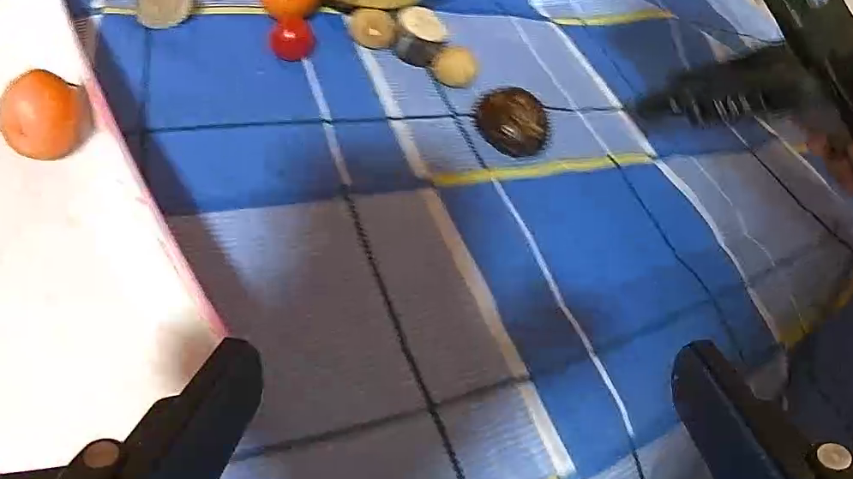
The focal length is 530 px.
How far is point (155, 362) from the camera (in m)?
0.16
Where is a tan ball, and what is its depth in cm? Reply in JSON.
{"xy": [455, 66], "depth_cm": 31.5}
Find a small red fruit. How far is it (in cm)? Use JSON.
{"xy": [291, 40], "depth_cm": 28.0}
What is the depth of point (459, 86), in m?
0.32
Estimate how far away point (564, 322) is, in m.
0.23
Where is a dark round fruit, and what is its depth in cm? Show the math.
Position in the image: (513, 123)
Endpoints: (486, 94), (542, 150)
Size in pixels = √((542 − 486)² + (150 − 94)²) = 79 px
Actual size ≈ 4.5 cm
Depth = focal length × actual size / size in pixels = 530 × 4.5 / 79 = 30.2 cm
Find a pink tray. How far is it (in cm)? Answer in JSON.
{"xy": [126, 158], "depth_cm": 17.5}
